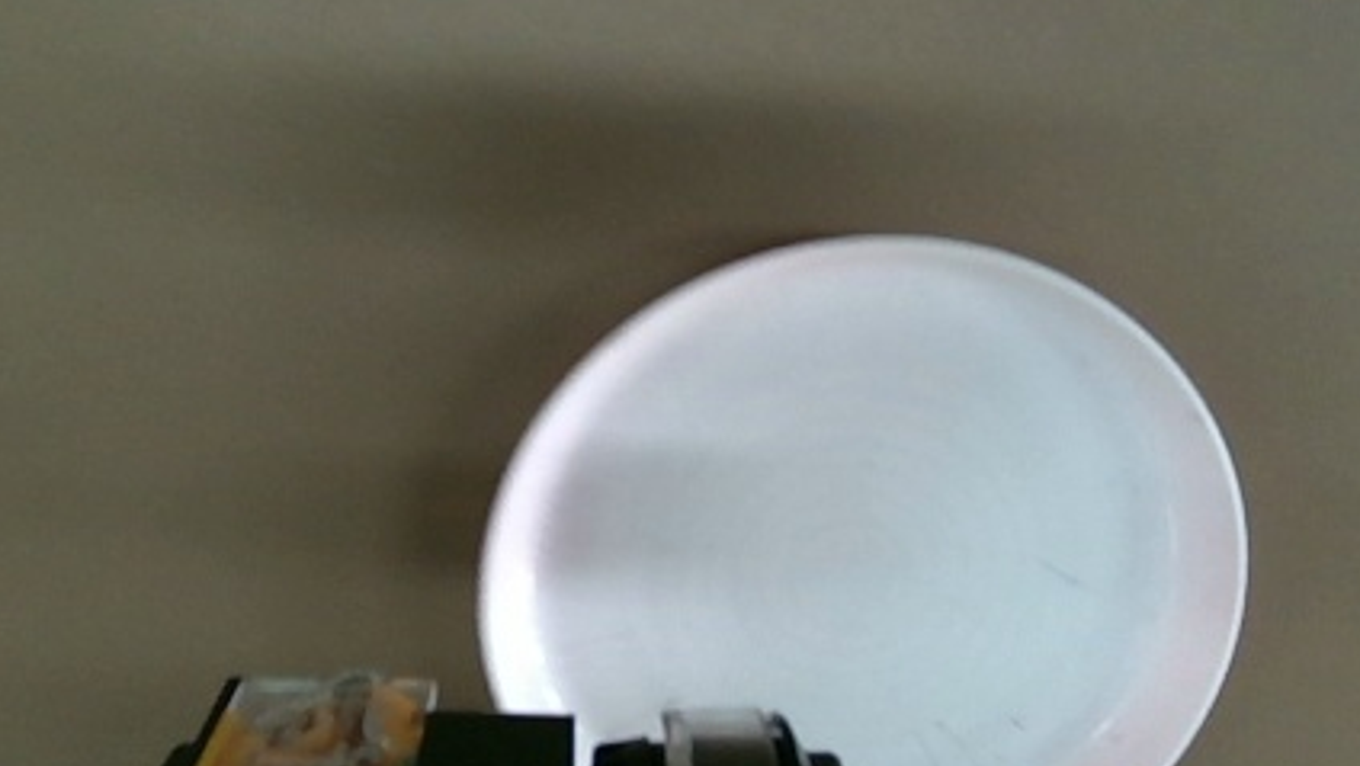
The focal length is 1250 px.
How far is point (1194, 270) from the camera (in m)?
0.294
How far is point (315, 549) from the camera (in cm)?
31.6
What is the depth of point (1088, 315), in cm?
28.4
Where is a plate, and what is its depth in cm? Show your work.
Location: (886, 491)
Edges: (544, 410), (1224, 669)
Size in the image = √((1224 − 544)² + (669 − 410)²) = 728 px
Actual size ≈ 18.0 cm
Distance = focal length × actual size ÷ size in the image = 1250 × 18.0 ÷ 728 = 30.9 cm
